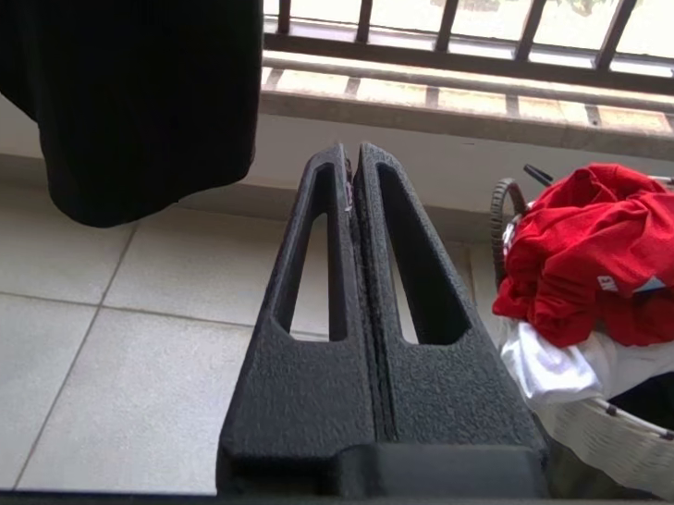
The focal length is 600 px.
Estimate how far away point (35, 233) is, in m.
1.080
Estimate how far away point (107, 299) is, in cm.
98.6
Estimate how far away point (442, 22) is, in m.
0.946
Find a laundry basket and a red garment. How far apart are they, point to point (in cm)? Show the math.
Laundry basket: at (652, 459), depth ≈ 51.2 cm
Red garment: at (627, 252), depth ≈ 52.0 cm
Offset in the image plane ≈ 17.8 cm
Depth offset = 52.0 − 51.2 = 0.8 cm
Total distance = √(offset in the image plane² + depth offset²) = √(17.8² + 0.8²) = 17.8 cm
